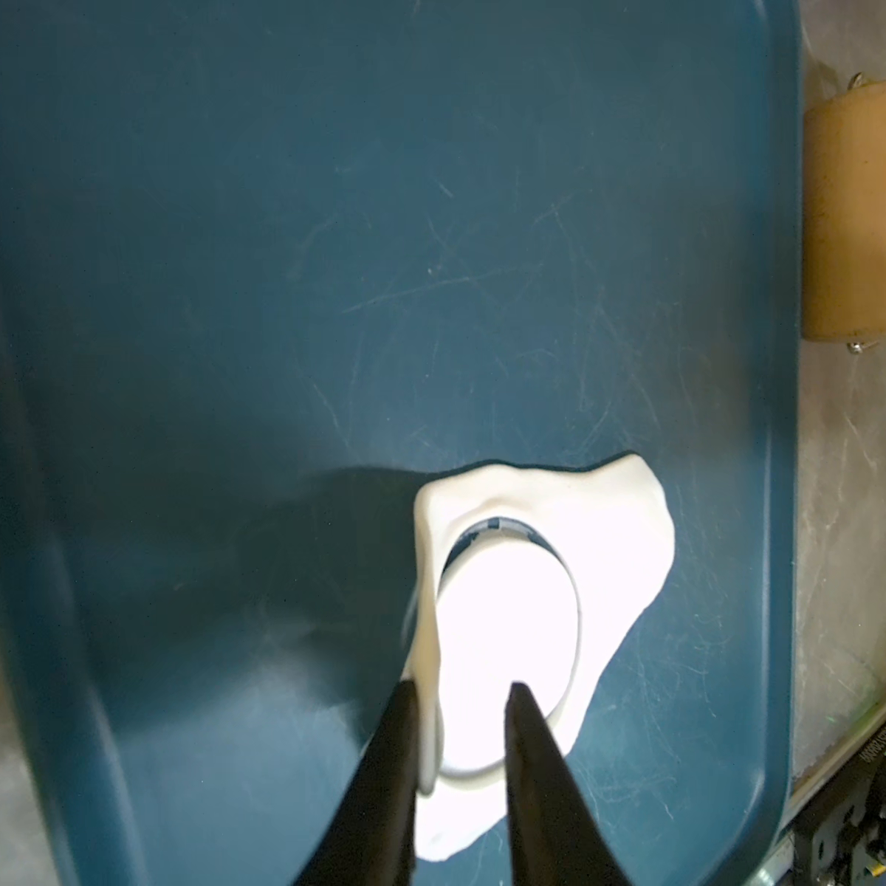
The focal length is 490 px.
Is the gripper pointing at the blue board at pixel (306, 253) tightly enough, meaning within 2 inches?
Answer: no
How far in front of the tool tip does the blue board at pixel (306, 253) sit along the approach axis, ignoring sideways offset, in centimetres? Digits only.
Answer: 5.7
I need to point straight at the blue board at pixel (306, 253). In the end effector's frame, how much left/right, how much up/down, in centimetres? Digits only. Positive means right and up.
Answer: [-3.5, 7.0]
